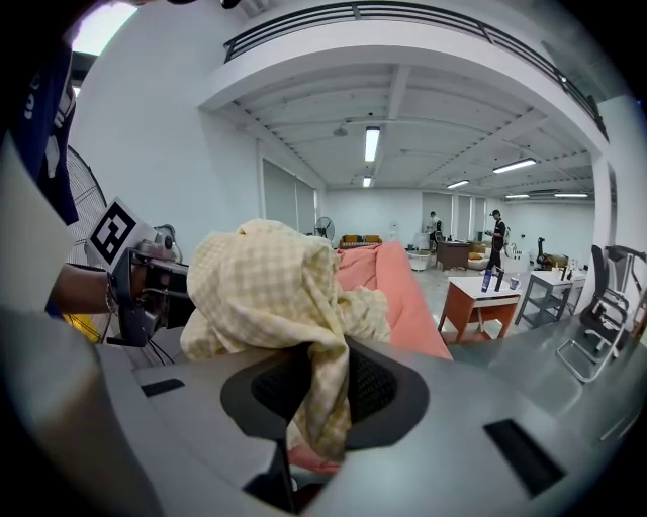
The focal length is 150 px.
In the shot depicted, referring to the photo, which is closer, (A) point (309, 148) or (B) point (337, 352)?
(B) point (337, 352)

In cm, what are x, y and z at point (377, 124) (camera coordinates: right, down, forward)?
(79.4, -206.8, 181.2)

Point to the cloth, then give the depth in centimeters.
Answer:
(294, 302), 8.8 centimeters

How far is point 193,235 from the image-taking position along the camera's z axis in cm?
123.3

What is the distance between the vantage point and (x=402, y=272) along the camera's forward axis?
24.43 inches

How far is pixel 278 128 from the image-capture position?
206.1 cm

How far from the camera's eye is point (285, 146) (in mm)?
2674

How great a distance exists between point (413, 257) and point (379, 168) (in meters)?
2.792

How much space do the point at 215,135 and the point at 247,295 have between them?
2.243 metres

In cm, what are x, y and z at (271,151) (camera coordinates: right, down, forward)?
(-98.3, -198.1, 237.0)

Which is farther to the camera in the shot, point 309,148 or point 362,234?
point 362,234

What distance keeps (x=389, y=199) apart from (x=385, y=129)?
141.65 inches

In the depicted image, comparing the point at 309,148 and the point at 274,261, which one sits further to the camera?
the point at 309,148

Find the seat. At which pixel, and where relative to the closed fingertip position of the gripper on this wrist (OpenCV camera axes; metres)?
(389, 287), offset (0.288, 0.065, 0.529)

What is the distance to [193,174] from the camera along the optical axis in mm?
1125

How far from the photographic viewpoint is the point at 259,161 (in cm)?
211.3

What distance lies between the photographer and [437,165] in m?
3.174

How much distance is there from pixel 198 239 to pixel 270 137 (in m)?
2.137

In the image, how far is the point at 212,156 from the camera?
4.266 ft
